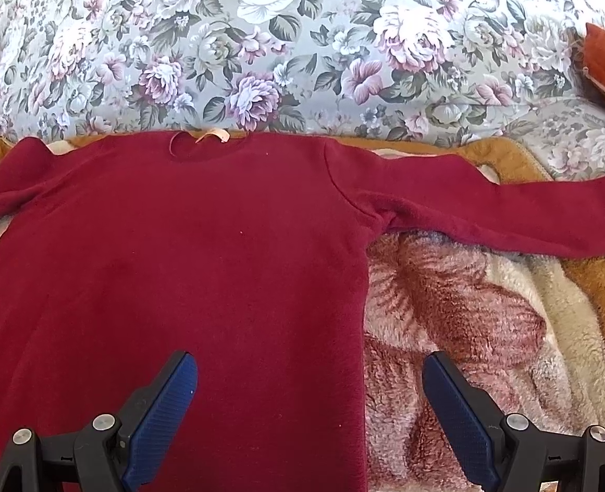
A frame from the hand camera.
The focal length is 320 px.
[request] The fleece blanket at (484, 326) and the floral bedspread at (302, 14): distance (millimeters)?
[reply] 469 millimeters
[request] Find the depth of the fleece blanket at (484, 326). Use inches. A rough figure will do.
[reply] 7 inches
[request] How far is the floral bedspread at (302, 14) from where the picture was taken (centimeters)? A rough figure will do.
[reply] 39 centimeters
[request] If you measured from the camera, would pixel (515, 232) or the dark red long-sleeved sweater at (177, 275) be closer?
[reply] the dark red long-sleeved sweater at (177, 275)
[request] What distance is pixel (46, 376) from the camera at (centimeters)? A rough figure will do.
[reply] 14 centimeters
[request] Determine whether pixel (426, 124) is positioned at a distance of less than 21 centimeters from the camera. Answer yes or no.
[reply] no
